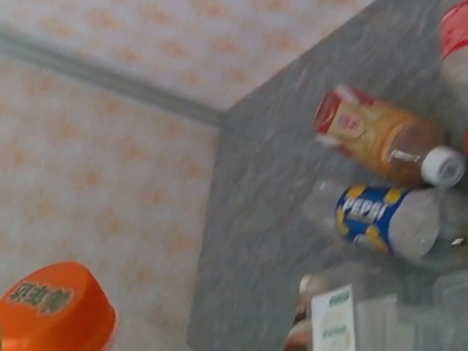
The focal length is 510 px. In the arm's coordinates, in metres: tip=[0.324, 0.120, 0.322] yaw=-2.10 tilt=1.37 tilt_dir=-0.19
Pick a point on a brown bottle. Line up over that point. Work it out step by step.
Brown bottle: pixel (398, 143)
Going straight down, the gripper lands: right of the picture
Error right in the picture ≈ -0.147 m
Error up in the picture ≈ 0.248 m
Picture right, in the arm's axes = (cos(yaw), sin(yaw)) = (cos(-2.10), sin(-2.10)) = (-0.505, -0.863)
Picture up, in the arm's axes = (-sin(yaw), cos(yaw)) = (0.863, -0.505)
Move = error right × picture right + error up × picture up = -0.147 × (-0.505, -0.863) + 0.248 × (0.863, -0.505) = (0.288, 0.002) m
New position = tip + move = (0.324, 0.120) + (0.288, 0.002) = (0.612, 0.122) m
Distance to move = √(0.288² + 0.002²) = 0.288 m
Lined up to begin with (within 0.02 m)? 0.288 ≥ 0.02, so no
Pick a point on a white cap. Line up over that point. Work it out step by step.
White cap: pixel (445, 165)
Going straight down, the gripper lands: right of the picture
Error right in the picture ≈ -0.123 m
Error up in the picture ≈ 0.215 m
Picture right, in the arm's axes = (cos(yaw), sin(yaw)) = (cos(-2.10), sin(-2.10)) = (-0.505, -0.863)
Picture up, in the arm's axes = (-sin(yaw), cos(yaw)) = (0.863, -0.505)
Move = error right × picture right + error up × picture up = -0.123 × (-0.505, -0.863) + 0.215 × (0.863, -0.505) = (0.248, -0.002) m
New position = tip + move = (0.324, 0.120) + (0.248, -0.002) = (0.572, 0.118) m
Distance to move = √(0.248² + (-0.002)²) = 0.248 m
Lined up to begin with (within 0.02 m)? 0.248 ≥ 0.02, so no
